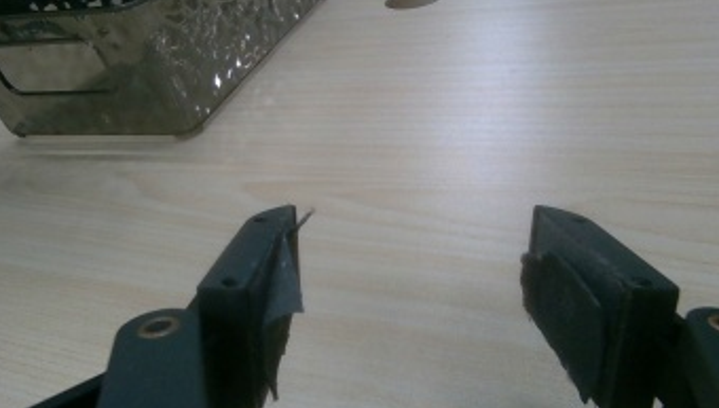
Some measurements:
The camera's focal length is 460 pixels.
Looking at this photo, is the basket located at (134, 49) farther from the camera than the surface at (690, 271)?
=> yes
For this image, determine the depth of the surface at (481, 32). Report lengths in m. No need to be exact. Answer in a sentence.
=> In camera coordinates, the surface at (481, 32) has a depth of 0.37 m.
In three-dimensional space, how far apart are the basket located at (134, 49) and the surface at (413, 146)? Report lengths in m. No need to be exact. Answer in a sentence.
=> The segment joining the basket located at (134, 49) and the surface at (413, 146) has a length of 0.18 m.
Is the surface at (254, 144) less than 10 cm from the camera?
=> no
